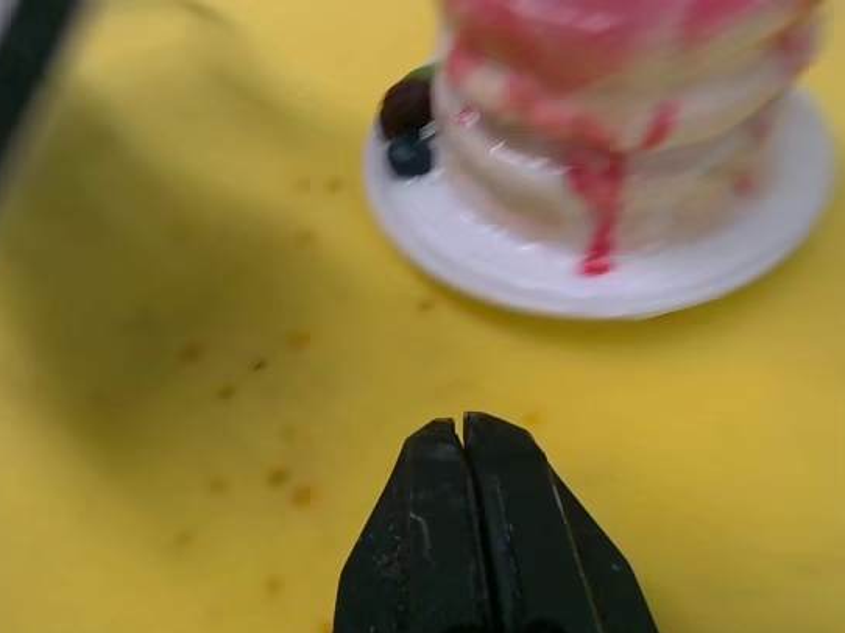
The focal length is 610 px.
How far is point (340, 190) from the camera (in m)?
0.186
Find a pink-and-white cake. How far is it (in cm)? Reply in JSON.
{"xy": [605, 125], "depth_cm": 11.7}
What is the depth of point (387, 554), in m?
0.067
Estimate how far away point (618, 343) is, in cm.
14.8
